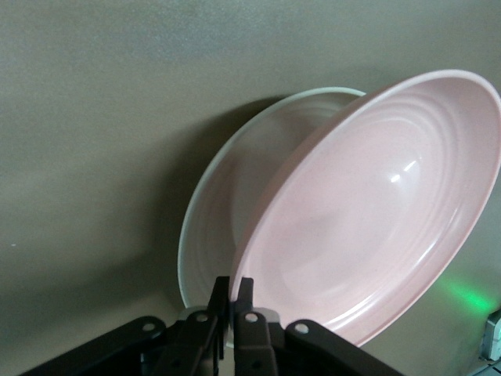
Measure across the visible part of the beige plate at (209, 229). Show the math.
Real size ≈ 14.4 cm
Edge pixels: (177, 275), (315, 88)
Apparent size = √((315 - 177)² + (275 - 88)²) = 232 px
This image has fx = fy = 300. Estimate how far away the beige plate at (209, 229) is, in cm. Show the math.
Depth = focal length × real size / apparent size = 300 × 14.4 / 232 = 18.6 cm
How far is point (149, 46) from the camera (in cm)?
14.4
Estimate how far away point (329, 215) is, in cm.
19.3
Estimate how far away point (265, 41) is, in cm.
17.1
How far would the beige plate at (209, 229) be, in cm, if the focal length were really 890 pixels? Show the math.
Depth = focal length × real size / apparent size = 890 × 14.4 / 232 = 55.2 cm
